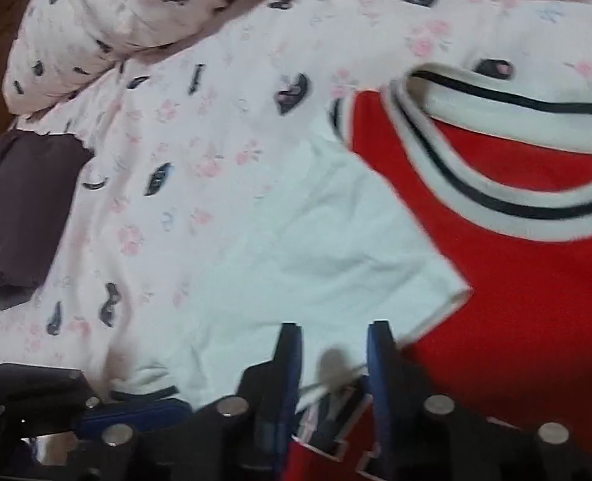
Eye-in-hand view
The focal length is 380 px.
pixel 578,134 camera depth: 11.8 cm
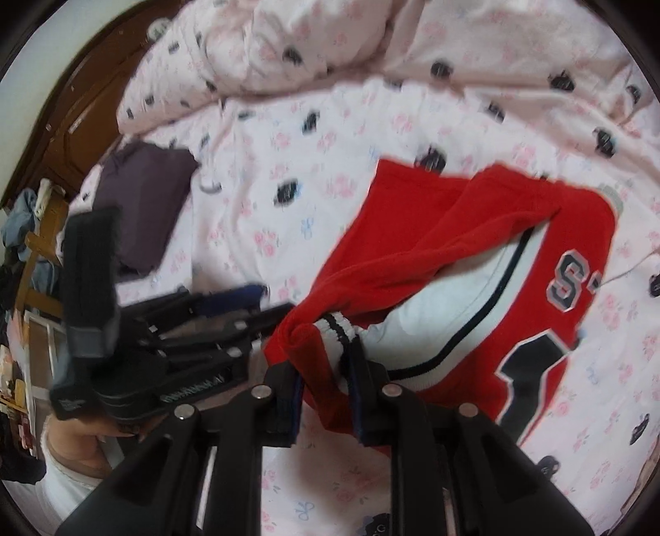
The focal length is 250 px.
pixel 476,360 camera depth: 11.8 cm
